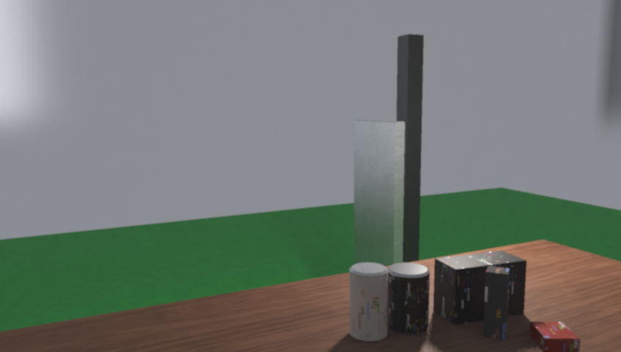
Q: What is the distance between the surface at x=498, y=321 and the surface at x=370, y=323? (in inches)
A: 9 inches.
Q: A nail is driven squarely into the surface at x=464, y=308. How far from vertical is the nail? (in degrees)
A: 90 deg.
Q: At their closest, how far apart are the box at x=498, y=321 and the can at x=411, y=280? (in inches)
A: 4 inches.
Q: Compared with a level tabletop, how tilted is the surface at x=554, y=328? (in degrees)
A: 0 deg.
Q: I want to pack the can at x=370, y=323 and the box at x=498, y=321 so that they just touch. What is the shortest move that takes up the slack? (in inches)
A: 6 inches.
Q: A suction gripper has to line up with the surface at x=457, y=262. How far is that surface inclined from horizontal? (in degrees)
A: 0 deg.
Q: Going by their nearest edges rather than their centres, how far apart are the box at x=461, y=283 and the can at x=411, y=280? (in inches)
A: 2 inches.
